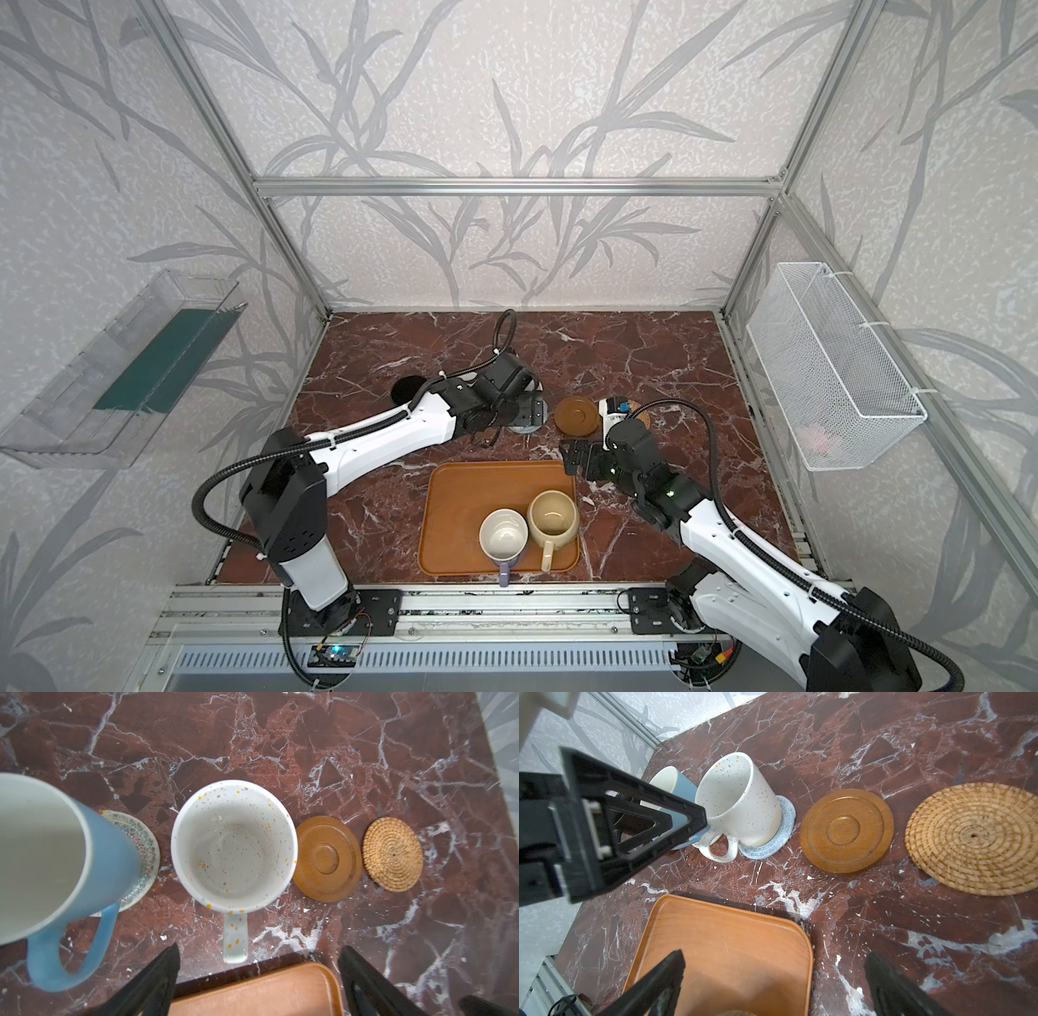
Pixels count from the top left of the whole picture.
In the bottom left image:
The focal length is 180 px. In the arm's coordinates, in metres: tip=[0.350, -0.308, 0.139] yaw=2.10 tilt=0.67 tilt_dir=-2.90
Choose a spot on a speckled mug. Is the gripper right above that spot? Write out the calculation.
Speckled mug: at (234, 846)
Spot straight below the gripper: (245, 939)
Error right in the picture ≈ -0.001 m
Error up in the picture ≈ 0.082 m
Picture right, in the arm's axes = (cos(yaw), sin(yaw)) = (cos(2.10), sin(2.10)) = (-0.505, 0.863)
Picture up, in the arm's axes = (-sin(yaw), cos(yaw)) = (-0.863, -0.505)
Move = error right × picture right + error up × picture up = -0.001 × (-0.505, 0.863) + 0.082 × (-0.863, -0.505) = (-0.070, -0.042) m
Goal = tip + move = (0.350, -0.308) + (-0.070, -0.042) = (0.280, -0.350) m
Length of the move = √((-0.070)² + (-0.042)²) = 0.082 m
Lined up (within 0.02 m)? 0.082 ≥ 0.02, so no
